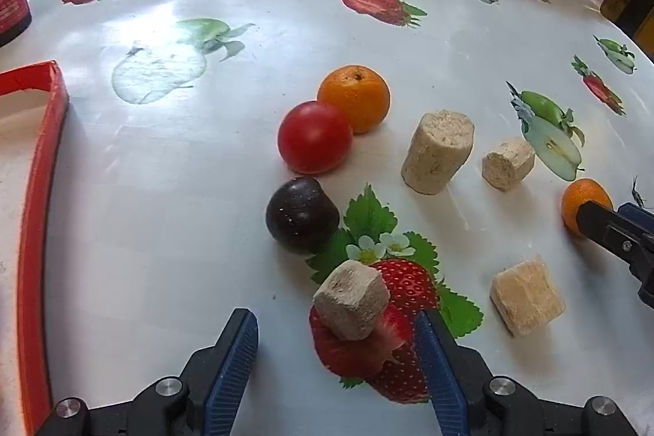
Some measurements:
From the image, the width of the red tomato near (315, 135) is estimated at 3.2 cm.
By my estimate, the tan block near (527, 300) is 13.1 cm from the camera.
